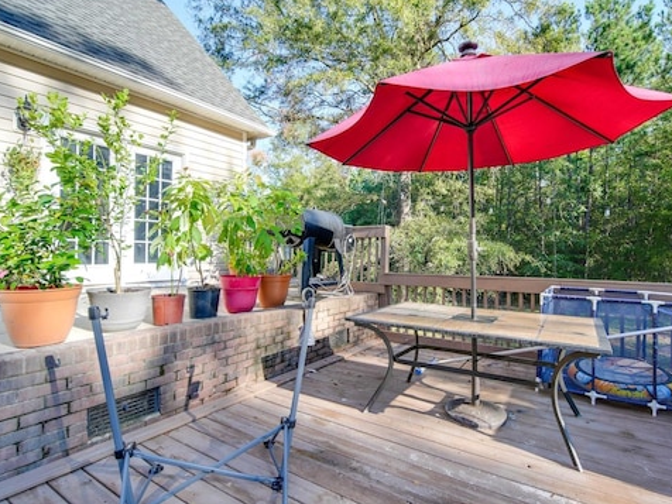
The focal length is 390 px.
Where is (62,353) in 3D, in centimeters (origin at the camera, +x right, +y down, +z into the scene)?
(-141, 54, 222)

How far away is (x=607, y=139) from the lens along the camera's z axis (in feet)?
7.82

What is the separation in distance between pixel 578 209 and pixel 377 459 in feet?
47.5

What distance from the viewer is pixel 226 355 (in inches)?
120

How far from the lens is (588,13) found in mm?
12149

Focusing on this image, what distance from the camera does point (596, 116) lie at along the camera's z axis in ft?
7.21

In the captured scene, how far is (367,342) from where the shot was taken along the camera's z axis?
463 centimetres

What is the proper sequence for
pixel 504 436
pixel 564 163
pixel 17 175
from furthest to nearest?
1. pixel 564 163
2. pixel 17 175
3. pixel 504 436

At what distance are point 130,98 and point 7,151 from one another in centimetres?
144

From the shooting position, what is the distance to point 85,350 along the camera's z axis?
2.30 m

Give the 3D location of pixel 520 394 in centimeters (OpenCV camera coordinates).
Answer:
(150, 116, 301)

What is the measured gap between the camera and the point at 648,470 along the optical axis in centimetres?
188

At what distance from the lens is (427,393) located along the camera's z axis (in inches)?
122

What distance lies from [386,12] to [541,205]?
9.58 meters

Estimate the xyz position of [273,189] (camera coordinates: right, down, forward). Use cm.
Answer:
(-50, -52, 337)

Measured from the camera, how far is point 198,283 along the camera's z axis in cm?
550

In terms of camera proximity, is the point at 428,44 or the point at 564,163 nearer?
the point at 428,44

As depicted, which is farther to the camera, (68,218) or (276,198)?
(276,198)

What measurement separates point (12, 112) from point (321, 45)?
19.9 ft

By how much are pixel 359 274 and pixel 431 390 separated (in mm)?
2131

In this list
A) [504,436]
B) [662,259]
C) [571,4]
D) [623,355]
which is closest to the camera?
[504,436]

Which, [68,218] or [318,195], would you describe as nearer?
[68,218]

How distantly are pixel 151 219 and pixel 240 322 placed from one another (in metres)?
2.88
